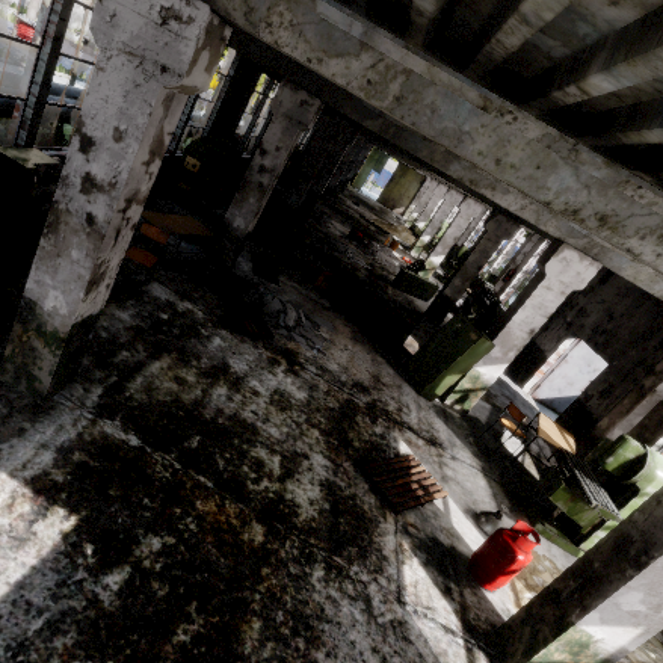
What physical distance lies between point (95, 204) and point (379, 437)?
5672 mm

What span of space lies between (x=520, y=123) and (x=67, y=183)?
353 centimetres

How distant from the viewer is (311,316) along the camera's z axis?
10968 mm

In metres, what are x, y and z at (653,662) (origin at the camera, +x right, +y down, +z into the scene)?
(3.67, 3.83, 6.06)

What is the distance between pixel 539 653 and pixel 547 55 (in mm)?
5189

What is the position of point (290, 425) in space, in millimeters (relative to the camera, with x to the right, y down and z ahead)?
(-615, 1335, 6868)

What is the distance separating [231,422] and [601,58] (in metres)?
5.13

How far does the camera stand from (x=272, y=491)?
553 centimetres

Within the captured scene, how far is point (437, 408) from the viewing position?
10.4 metres

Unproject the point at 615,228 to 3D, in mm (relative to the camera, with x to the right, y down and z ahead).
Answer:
(1990, -732, 3695)

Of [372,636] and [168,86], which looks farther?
[372,636]

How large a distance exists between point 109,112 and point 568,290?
869 centimetres

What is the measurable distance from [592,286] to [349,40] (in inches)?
541

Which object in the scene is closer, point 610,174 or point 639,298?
point 610,174

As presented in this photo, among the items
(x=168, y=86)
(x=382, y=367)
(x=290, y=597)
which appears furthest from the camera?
(x=382, y=367)

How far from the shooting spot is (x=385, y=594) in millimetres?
5208

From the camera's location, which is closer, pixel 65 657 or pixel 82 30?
pixel 65 657

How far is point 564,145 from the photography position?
3.42 meters

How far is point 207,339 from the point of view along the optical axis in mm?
7606

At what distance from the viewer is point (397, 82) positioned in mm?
3467

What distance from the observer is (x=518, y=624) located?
536 cm

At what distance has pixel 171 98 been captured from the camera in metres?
3.81

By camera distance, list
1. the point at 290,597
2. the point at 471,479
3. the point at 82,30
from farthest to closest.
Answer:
the point at 82,30, the point at 471,479, the point at 290,597
